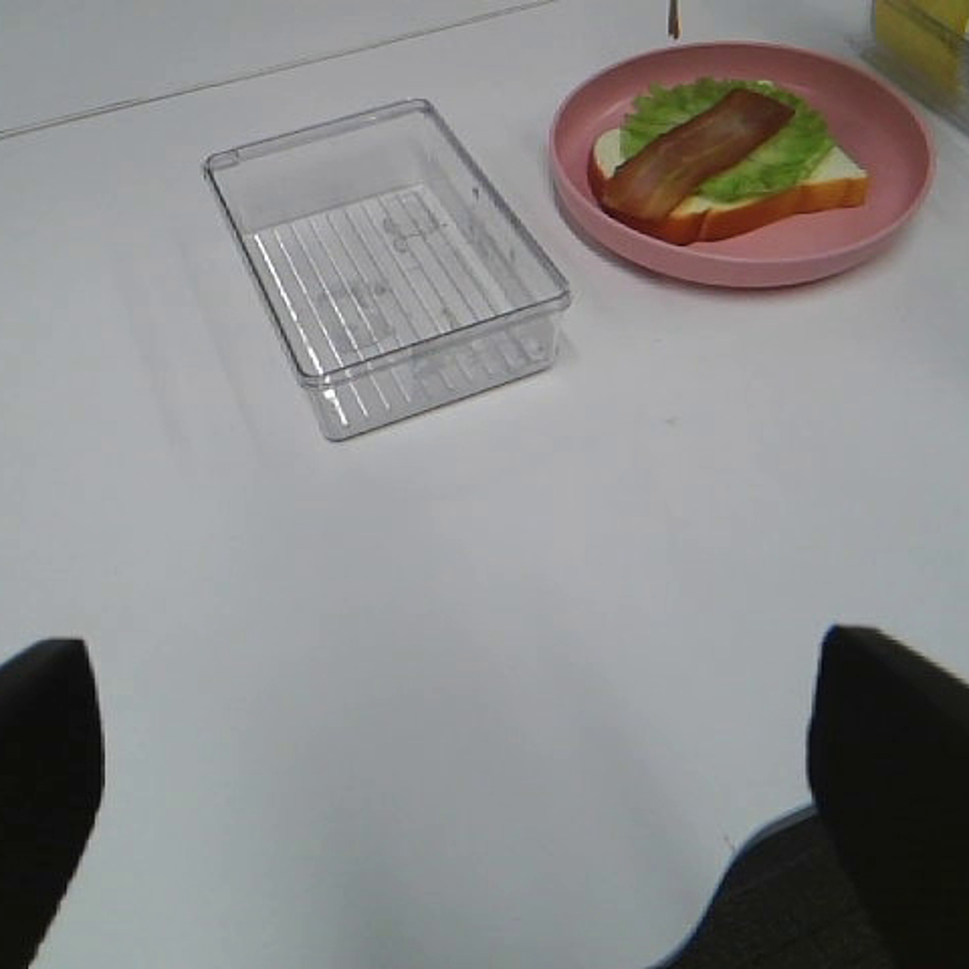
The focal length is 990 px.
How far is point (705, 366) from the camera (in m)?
0.493
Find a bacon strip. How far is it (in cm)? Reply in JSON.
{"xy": [661, 176], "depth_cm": 54.1}
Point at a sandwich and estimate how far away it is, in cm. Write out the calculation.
Pixel: (713, 160)
Edges: (588, 176), (834, 142)
Apparent size = sqrt((834 - 588)^2 + (176 - 142)^2) = 248 px
Real size: about 13.6 cm
Distance = focal length * real size / apparent size = 990 * 13.6 / 248 = 54.3 cm
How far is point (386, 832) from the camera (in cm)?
35.3
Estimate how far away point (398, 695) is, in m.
0.386
